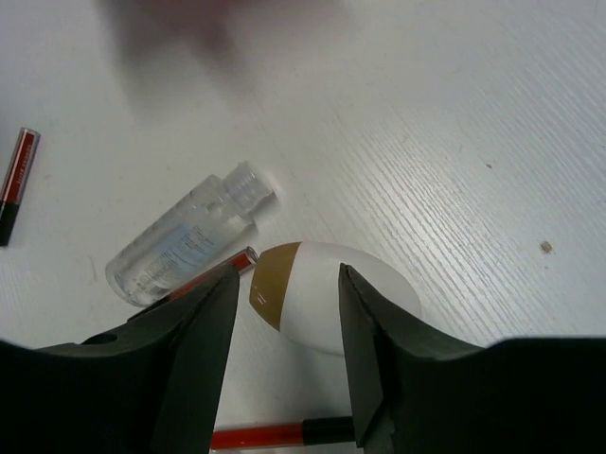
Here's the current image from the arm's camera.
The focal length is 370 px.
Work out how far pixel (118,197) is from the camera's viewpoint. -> roughly 29.1 cm
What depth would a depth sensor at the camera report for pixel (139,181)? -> roughly 28.8 cm
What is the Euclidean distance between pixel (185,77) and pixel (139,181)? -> roughly 8.9 cm
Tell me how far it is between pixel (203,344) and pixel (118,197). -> roughly 23.3 cm
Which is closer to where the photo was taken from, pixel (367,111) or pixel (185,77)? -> pixel (367,111)
